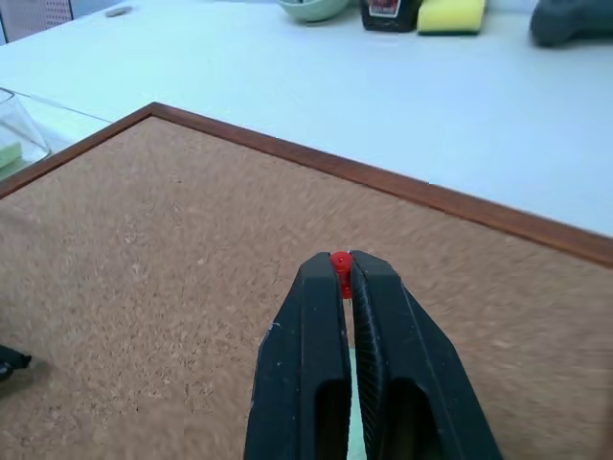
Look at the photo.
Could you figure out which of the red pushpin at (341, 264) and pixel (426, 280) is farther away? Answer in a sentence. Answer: Pixel (426, 280) is deeper.
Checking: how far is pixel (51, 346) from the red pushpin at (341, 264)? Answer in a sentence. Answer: My estimate is 15.4 cm.
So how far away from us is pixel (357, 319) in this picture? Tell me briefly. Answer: 8.0 cm, roughly.
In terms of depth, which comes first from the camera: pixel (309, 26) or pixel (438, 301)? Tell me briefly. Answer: Pixel (438, 301), by the look of it.
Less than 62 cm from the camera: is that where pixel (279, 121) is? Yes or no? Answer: yes
